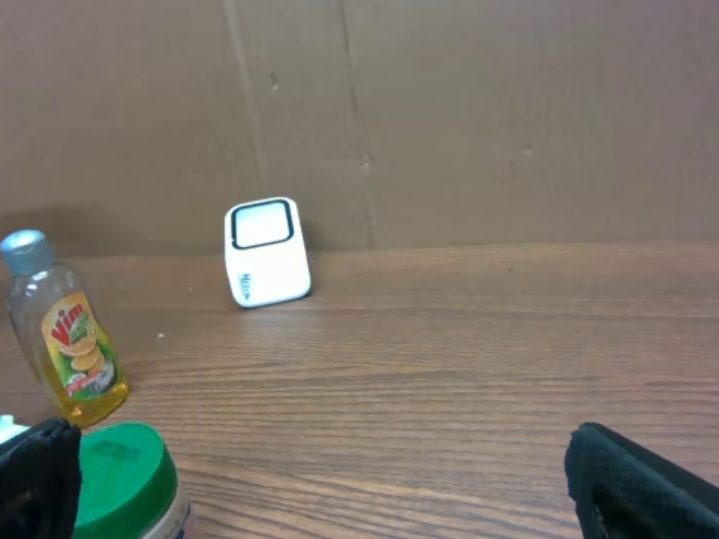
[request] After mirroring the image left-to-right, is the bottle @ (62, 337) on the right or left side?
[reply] right
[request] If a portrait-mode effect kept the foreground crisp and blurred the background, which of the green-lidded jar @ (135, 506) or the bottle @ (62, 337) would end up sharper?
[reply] the green-lidded jar
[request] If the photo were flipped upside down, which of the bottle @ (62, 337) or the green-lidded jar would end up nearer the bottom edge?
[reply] the bottle
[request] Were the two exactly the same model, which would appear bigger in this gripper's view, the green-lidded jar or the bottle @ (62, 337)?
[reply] the green-lidded jar
